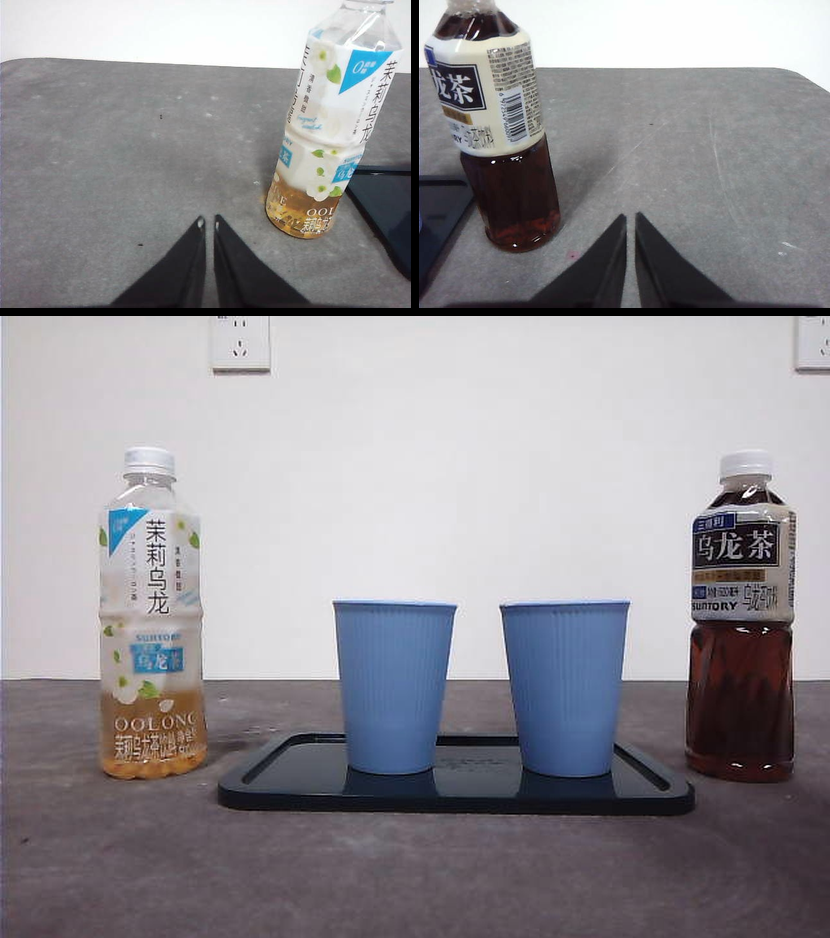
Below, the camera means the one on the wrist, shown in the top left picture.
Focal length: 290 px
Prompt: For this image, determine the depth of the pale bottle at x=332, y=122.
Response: 19.2 centimetres

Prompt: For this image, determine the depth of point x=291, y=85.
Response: 62.4 centimetres

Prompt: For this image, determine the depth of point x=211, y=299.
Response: 21.9 centimetres

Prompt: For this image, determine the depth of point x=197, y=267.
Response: 8.9 centimetres

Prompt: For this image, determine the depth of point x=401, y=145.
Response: 43.6 centimetres

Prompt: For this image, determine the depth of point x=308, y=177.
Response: 22.2 centimetres

